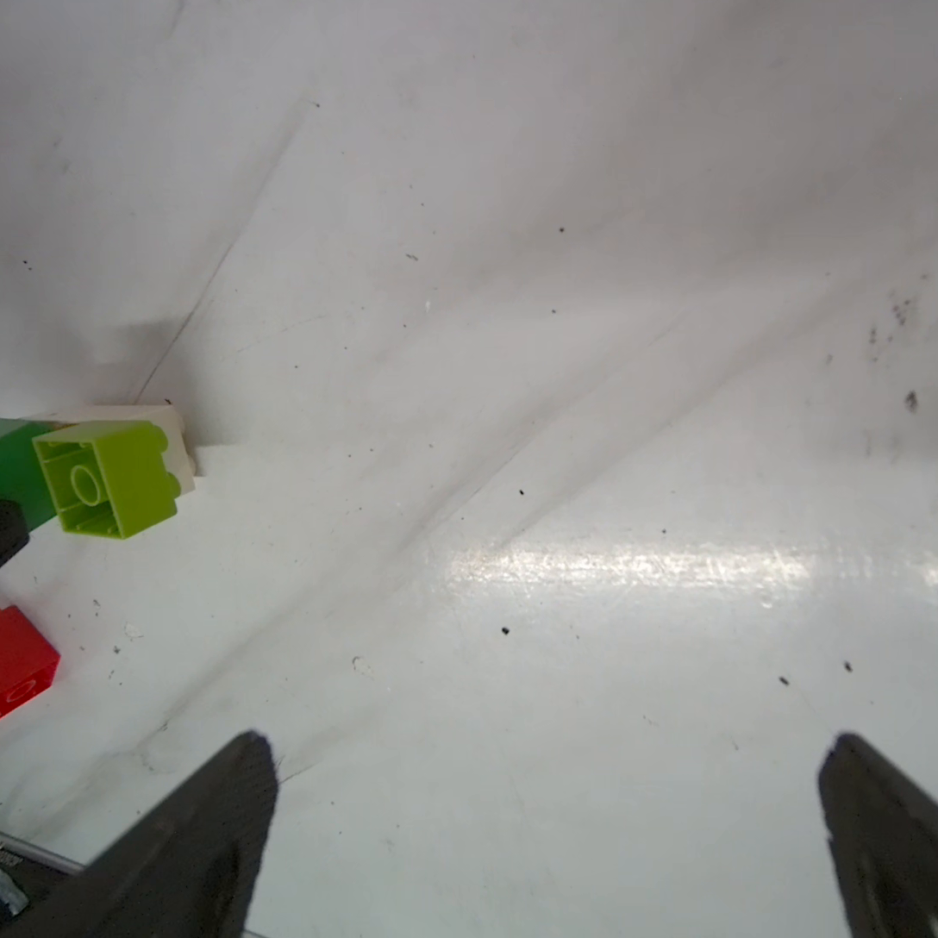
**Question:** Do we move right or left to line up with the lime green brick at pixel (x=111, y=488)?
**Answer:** Looks like left.

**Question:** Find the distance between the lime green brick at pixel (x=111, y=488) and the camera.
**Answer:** 18.4 centimetres.

